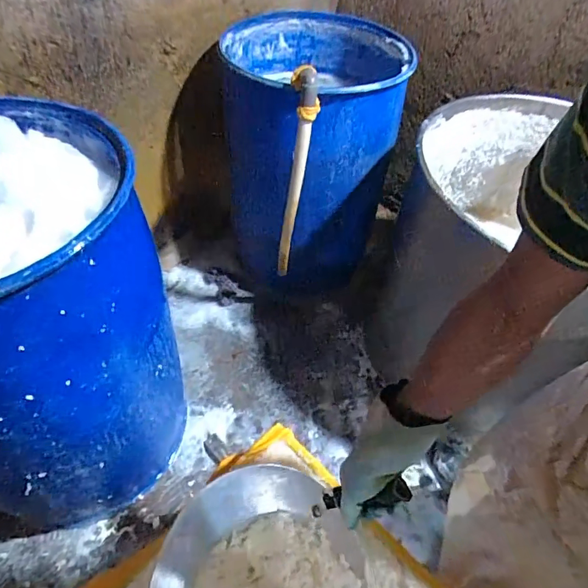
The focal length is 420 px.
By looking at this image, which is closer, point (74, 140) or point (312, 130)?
point (74, 140)

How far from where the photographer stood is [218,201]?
5.340ft

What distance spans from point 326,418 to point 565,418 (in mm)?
929

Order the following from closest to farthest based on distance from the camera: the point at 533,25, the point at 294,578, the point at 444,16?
the point at 294,578 → the point at 533,25 → the point at 444,16

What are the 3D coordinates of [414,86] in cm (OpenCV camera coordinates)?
(47.7, -82.1, 158.7)

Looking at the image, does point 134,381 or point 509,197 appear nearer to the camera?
point 134,381

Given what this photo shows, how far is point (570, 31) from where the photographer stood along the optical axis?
1.253 meters

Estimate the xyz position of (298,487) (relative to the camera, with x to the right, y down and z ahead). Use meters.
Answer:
(0.009, 0.320, 0.722)

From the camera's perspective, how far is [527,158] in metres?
1.422

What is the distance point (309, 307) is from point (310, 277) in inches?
5.17

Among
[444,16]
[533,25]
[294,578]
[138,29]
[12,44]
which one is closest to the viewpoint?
[294,578]

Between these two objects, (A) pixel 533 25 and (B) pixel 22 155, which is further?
(A) pixel 533 25

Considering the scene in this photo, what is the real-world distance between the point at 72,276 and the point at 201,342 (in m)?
0.993

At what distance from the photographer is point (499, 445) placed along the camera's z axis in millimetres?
789

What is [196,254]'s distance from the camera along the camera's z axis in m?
1.721

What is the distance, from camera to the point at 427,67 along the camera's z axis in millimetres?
1602

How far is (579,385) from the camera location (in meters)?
0.609

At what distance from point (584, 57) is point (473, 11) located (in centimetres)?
40.4

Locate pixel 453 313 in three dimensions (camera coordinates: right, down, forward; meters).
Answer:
(0.198, 0.023, 0.516)

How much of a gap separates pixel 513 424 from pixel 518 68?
124.1 cm

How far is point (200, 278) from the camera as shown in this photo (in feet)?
5.660

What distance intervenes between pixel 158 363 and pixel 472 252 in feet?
3.869

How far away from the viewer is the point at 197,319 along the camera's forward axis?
1633 millimetres
